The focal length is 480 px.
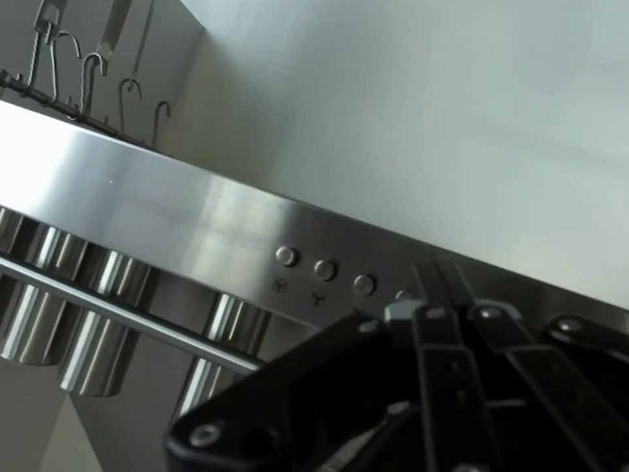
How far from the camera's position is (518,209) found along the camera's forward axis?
633 mm

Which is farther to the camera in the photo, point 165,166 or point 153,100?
point 153,100

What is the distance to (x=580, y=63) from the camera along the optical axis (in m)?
0.64

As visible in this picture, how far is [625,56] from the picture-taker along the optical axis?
626 mm

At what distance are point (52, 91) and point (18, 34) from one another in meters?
0.06

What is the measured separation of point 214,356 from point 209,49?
2.252 feet

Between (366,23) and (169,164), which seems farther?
(366,23)

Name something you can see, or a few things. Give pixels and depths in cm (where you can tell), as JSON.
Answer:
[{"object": "end button", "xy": [287, 256], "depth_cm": 20.5}, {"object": "rim band", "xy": [183, 203]}]

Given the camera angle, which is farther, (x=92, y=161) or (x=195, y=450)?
(x=92, y=161)

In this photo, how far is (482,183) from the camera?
2.137ft

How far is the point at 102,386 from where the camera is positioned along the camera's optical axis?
25.7cm

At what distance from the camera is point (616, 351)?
10.5cm

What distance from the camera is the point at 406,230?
0.67 meters

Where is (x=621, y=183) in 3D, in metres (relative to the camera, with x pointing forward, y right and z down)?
(0.602, 0.398, -0.068)

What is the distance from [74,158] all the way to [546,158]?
23.11 inches

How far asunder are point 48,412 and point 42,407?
17mm

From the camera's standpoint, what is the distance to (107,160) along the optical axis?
0.23 metres

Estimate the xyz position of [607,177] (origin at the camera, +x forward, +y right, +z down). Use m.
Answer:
(0.608, 0.382, -0.076)
